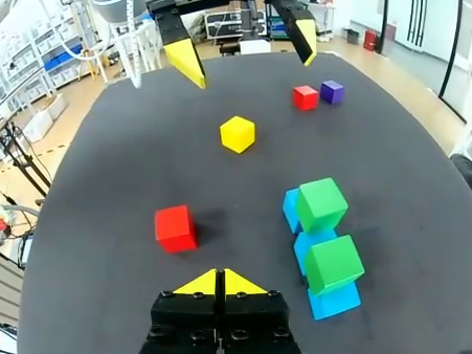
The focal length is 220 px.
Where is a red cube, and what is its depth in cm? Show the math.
Position in the image: (174, 225)
Endpoints: (169, 207), (179, 251)
Size in the image = sqrt((179 - 169)**2 + (251 - 207)**2) = 45 px
Physical size ~ 4.1 cm
Depth = focal length * physical size / size in the image = 220 * 4.1 / 45 = 20.0 cm
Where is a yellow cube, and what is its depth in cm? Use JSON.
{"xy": [237, 131], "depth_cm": 25.6}
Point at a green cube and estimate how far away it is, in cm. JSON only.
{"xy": [334, 266], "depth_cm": 11.9}
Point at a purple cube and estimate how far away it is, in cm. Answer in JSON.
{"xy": [332, 91], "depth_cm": 31.8}
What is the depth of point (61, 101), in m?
2.29
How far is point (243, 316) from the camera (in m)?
0.07
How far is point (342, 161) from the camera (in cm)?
25.1
